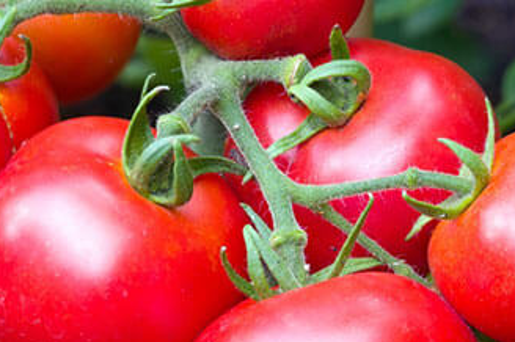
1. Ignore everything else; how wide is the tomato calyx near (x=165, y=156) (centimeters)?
2.3 cm
